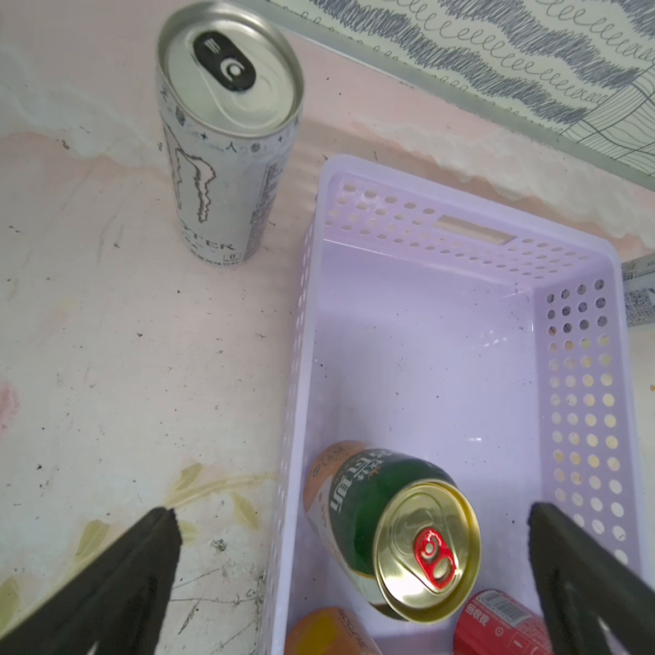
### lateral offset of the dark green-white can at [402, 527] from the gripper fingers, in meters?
0.022 m right

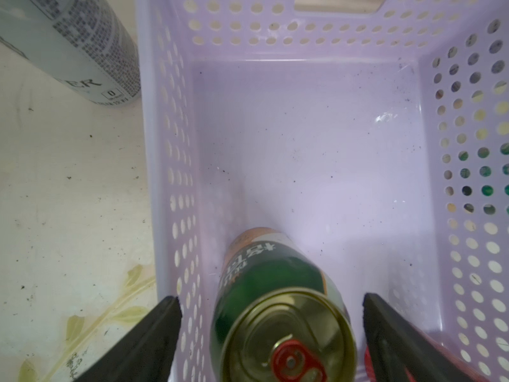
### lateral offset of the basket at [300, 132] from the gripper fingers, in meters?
0.028 m right

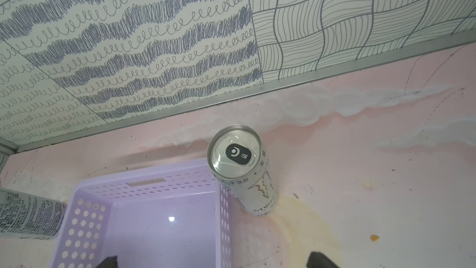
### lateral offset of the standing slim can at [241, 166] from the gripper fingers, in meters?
0.025 m right

